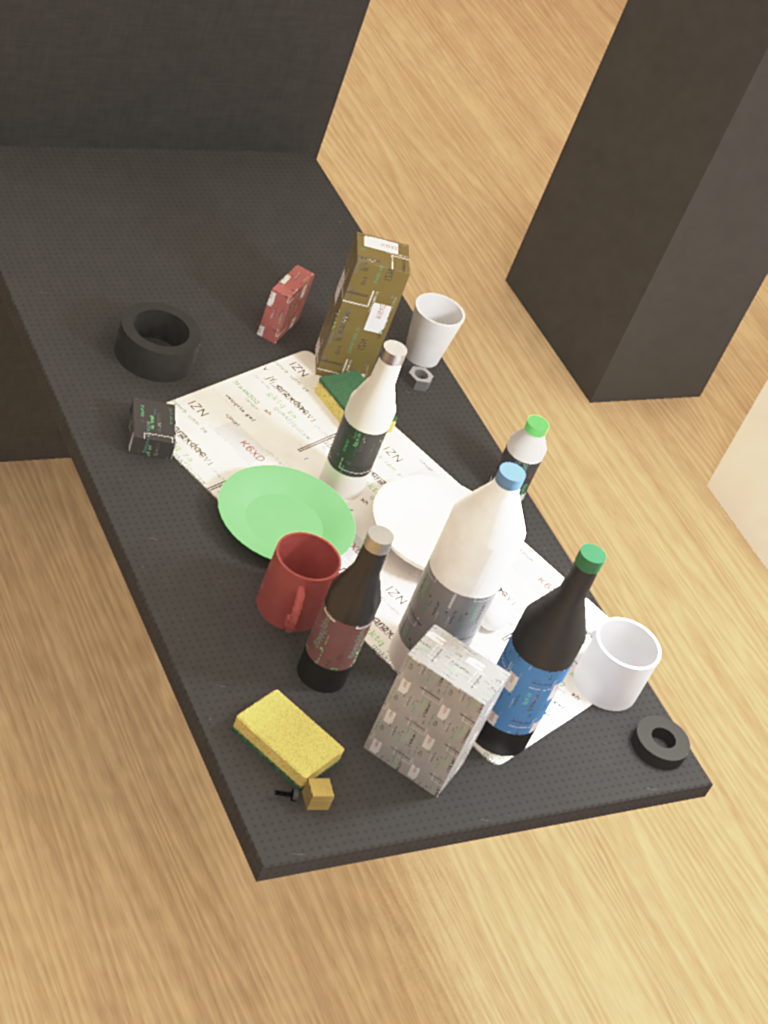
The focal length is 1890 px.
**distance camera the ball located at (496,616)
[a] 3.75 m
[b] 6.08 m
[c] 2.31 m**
c

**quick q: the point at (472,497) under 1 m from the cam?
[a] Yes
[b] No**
b

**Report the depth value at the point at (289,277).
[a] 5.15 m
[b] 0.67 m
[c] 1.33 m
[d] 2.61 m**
d

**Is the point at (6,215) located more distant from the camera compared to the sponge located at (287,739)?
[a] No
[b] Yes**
b

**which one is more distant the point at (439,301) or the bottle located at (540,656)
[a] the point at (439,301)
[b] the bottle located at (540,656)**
a

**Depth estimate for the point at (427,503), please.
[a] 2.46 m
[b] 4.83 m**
a

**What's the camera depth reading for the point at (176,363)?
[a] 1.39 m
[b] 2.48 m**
b

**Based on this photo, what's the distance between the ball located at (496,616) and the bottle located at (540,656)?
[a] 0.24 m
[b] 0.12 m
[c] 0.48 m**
a

